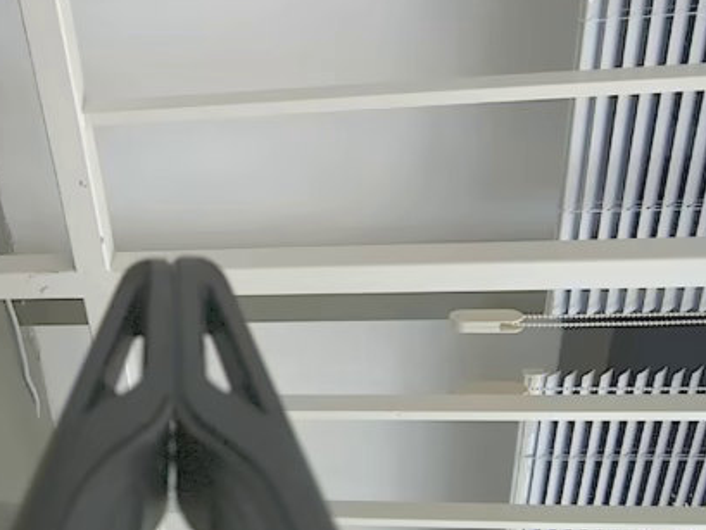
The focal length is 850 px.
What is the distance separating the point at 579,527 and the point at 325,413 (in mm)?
363

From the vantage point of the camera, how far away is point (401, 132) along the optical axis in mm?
1081

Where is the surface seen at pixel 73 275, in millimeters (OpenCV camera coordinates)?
(-301, 12, 884)

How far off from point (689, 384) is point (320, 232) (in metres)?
0.469

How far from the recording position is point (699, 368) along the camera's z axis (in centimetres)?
110.8

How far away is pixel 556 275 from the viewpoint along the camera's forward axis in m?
0.919

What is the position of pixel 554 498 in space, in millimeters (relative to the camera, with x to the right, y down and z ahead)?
(250, 298, 1182)

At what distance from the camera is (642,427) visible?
1.120m

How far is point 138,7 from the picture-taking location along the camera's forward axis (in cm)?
96.6

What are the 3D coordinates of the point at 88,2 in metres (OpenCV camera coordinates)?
(-0.307, -0.314, 0.953)

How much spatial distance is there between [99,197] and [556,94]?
0.441 metres

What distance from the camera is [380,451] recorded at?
126.7 cm

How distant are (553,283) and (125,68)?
54.6cm

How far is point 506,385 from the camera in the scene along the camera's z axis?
3.650 ft

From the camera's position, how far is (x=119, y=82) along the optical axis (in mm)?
1013

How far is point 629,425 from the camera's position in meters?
1.119
